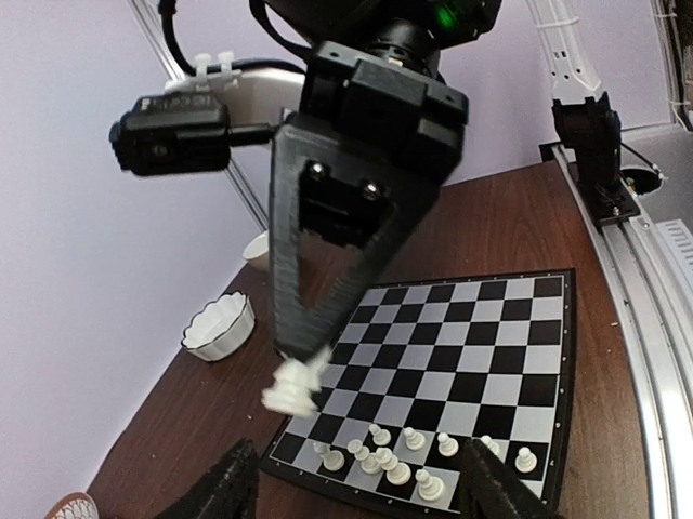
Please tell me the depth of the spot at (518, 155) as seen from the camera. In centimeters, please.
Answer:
I'd say 66.7 cm.
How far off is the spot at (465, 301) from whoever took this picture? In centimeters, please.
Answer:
Depth: 39.2 cm.
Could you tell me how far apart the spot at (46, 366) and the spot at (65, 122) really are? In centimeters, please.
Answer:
The distance is about 44.9 cm.
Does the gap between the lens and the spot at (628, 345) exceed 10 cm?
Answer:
yes
